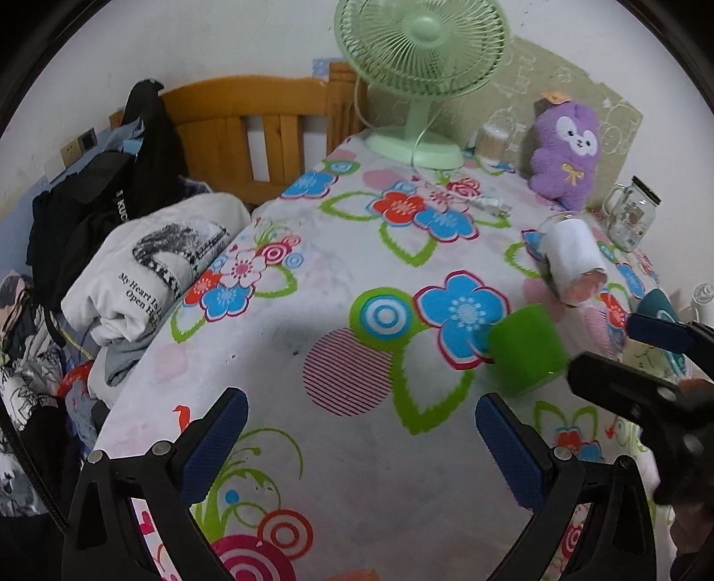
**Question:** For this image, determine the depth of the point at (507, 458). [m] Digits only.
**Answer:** 0.08

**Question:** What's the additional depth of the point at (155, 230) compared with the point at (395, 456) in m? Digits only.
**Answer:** 0.22

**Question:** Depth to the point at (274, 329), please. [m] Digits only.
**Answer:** 0.19

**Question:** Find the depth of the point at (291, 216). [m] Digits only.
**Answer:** 0.27

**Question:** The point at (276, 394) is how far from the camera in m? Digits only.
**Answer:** 0.16

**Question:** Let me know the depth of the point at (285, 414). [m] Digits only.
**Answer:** 0.15

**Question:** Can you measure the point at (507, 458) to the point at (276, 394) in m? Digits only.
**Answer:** 0.13

